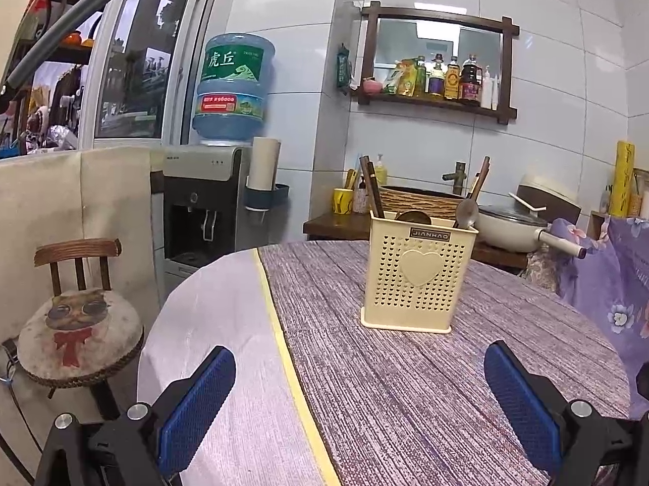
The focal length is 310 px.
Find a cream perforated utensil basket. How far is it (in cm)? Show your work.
Position in the image: (416, 271)
Edges: (367, 268), (463, 279)
Apparent span = sqrt((463 - 367)^2 + (279 - 268)^2) = 97 px
True span: about 13.0 cm
Distance = focal length * true span / apparent span = 310 * 13.0 / 97 = 41.5 cm
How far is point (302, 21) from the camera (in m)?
0.922
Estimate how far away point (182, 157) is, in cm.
85.4
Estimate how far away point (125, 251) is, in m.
0.807
